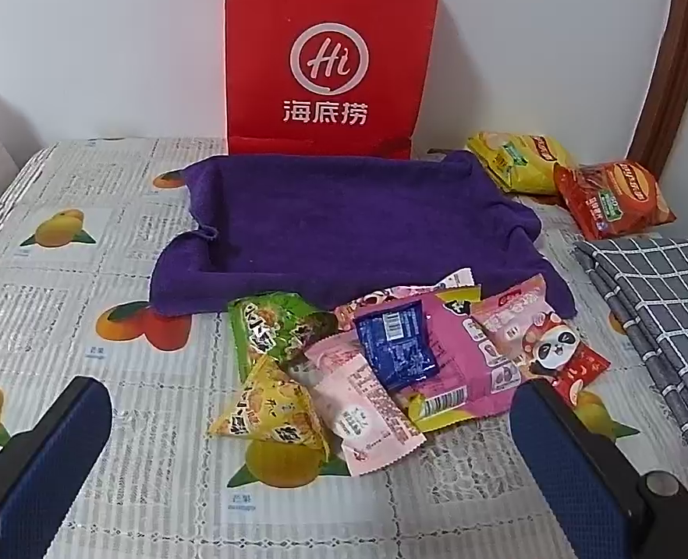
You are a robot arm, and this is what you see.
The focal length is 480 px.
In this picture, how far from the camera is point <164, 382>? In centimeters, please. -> Around 33.8 centimeters.
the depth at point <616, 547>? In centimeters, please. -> Around 6.3 centimeters.
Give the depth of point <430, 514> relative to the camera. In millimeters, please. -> Around 285 millimeters.
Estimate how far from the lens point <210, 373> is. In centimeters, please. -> Around 35.3 centimeters.
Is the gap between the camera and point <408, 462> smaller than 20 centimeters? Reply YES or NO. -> NO.
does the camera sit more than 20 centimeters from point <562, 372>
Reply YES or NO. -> YES.
